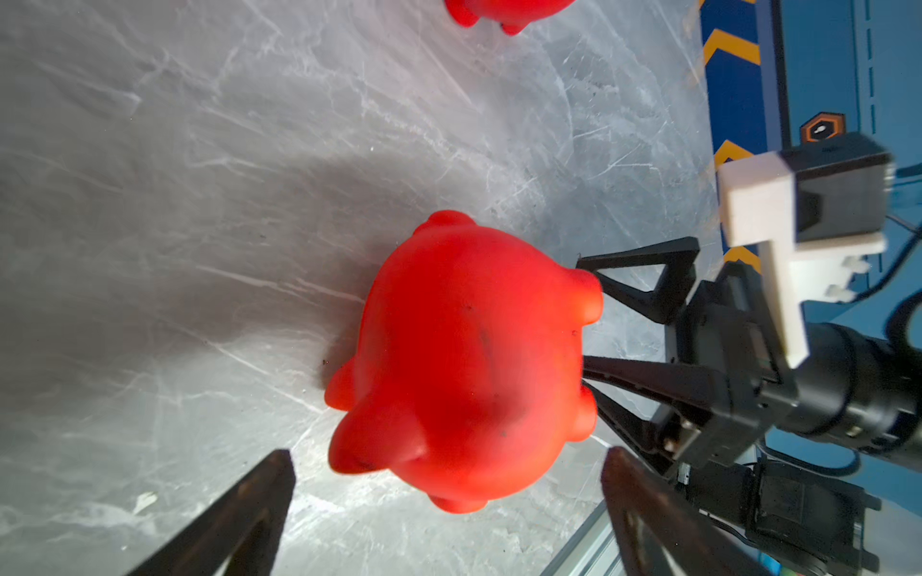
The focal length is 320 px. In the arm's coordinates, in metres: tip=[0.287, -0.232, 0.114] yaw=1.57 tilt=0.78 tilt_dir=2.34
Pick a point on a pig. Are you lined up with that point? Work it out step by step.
Pig: pixel (464, 358)
Where the gripper would land if lowered vertically: (450, 465)
Gap right in the picture ≈ 0.005 m
Gap up in the picture ≈ 0.029 m
Picture right, in the arm's axes = (cos(yaw), sin(yaw)) = (cos(1.57), sin(1.57)) = (0.001, 1.000)
Picture up, in the arm's axes = (-sin(yaw), cos(yaw)) = (-1.000, 0.001)
Move = gap right × picture right + gap up × picture up = 0.005 × (0.001, 1.000) + 0.029 × (-1.000, 0.001) = (-0.029, 0.005) m
Goal = tip + move = (0.287, -0.232) + (-0.029, 0.005) = (0.258, -0.227) m
Length of the move = √((-0.029)² + 0.005²) = 0.029 m
Lined up (within 0.02 m)? 0.029 ≥ 0.02, so no
